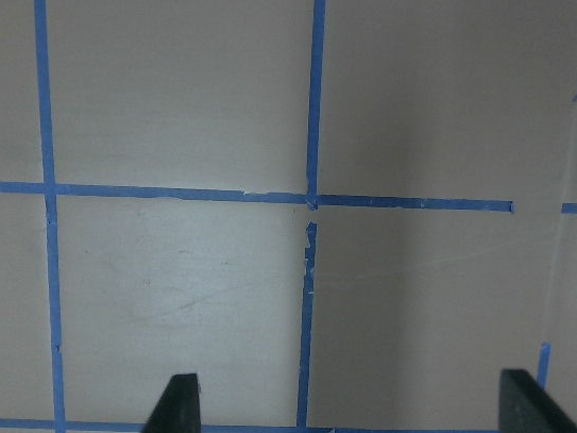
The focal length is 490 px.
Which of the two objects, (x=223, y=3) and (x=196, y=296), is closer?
(x=223, y=3)

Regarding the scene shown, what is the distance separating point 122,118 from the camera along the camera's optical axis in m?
0.447

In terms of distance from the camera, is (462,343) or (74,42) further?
(462,343)

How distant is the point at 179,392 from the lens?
135 millimetres

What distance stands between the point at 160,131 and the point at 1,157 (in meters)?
0.147

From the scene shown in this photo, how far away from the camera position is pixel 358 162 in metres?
0.453

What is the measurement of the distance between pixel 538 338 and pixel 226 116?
37.4cm

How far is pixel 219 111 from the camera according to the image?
1.460ft

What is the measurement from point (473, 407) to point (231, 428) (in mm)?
248

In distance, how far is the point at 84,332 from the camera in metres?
0.488

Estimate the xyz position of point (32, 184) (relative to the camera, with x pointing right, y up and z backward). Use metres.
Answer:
(-0.234, 0.029, -0.460)

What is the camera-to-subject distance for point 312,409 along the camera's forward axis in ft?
1.647

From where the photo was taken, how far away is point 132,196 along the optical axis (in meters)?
0.461

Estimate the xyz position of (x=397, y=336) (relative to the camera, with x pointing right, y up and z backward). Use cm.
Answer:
(10.8, -11.9, -48.6)

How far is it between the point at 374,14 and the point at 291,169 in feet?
0.510

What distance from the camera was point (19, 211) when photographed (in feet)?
1.524

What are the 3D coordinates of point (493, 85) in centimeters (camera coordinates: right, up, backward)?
(18.6, 11.9, -43.8)

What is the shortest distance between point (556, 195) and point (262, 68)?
29.9 centimetres

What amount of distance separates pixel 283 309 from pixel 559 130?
0.309m

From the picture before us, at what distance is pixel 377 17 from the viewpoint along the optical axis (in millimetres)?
428

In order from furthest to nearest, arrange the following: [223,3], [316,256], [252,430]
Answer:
[252,430]
[316,256]
[223,3]

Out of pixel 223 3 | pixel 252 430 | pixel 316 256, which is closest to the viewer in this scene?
pixel 223 3
